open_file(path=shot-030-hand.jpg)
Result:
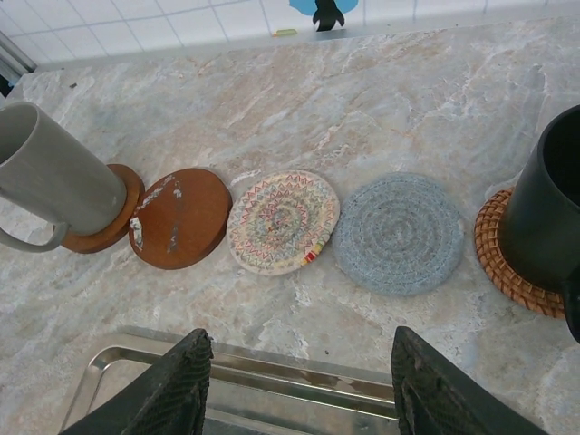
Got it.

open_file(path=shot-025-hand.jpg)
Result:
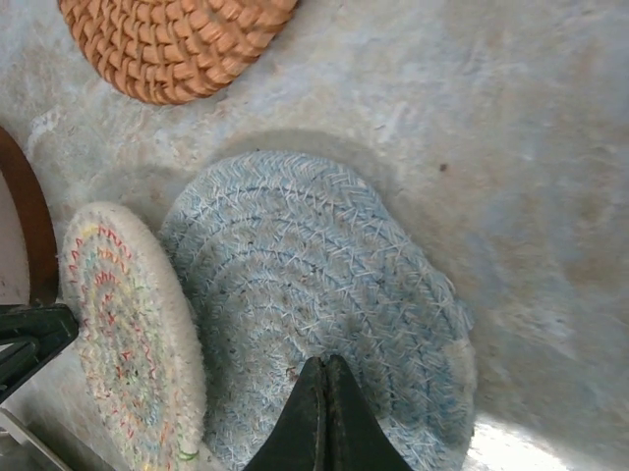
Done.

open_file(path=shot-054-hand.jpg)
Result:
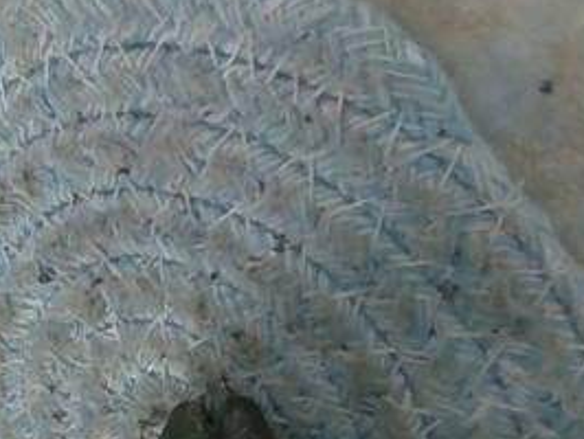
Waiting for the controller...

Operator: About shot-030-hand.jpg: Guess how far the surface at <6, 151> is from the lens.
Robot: The distance between the camera and the surface at <6, 151> comes out to 12.9 inches.
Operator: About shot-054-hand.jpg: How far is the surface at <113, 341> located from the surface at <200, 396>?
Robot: Measured in 3D, the distance from the surface at <113, 341> to the surface at <200, 396> is 0.5 inches.
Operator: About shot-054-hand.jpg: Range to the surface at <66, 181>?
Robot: Seen from the camera, the surface at <66, 181> lies at a depth of 3.9 inches.
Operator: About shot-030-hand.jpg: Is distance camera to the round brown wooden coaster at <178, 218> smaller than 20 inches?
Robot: Yes
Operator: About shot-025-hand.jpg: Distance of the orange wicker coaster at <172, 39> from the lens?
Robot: The distance between the lens and the orange wicker coaster at <172, 39> is 4.0 inches.
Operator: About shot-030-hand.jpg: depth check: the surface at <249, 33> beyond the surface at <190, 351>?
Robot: Yes
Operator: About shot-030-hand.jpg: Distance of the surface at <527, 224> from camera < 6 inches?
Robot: No
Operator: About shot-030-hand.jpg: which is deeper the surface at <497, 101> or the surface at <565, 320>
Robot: Looking at the surface at <497, 101> and the surface at <565, 320>, the one further back is the surface at <497, 101>.
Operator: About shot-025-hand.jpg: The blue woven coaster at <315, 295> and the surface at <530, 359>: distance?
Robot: The distance from the blue woven coaster at <315, 295> to the surface at <530, 359> is 1.9 inches.
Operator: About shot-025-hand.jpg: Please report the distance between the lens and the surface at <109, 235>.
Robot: The camera sees the surface at <109, 235> at a depth of 5.0 inches.
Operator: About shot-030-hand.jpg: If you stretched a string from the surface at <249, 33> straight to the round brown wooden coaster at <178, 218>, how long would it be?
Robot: As the crow flies, the surface at <249, 33> to the round brown wooden coaster at <178, 218> is 12.3 inches.
